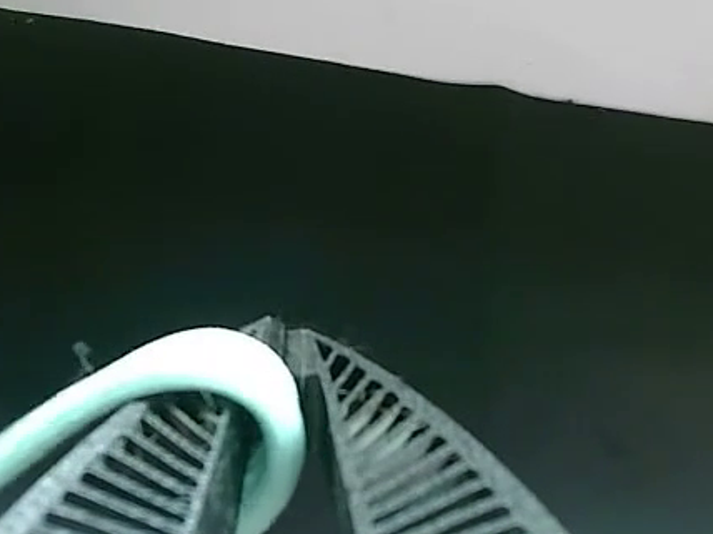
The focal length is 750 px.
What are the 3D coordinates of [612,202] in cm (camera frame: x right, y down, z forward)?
(15.5, -4.0, 45.8)

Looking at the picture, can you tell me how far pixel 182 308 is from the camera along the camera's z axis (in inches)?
15.32

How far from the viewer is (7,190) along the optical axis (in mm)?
406

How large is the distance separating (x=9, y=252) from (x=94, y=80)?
116 millimetres

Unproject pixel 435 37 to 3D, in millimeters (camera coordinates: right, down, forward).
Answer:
(43, -125, 405)

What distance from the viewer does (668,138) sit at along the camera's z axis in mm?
479

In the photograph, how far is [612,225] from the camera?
0.456 metres

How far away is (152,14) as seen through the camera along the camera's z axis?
0.410m

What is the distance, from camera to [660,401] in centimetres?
42.1

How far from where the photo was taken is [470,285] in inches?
16.80

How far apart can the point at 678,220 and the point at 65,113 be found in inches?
14.74

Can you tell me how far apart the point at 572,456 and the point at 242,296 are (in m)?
0.192

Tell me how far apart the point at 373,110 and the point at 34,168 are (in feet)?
0.651

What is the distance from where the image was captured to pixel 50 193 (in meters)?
0.408

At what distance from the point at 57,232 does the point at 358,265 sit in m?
0.163

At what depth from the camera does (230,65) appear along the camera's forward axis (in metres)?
0.455

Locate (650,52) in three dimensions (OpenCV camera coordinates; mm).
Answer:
(156, -114, 400)

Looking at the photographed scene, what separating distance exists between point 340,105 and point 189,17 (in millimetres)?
102
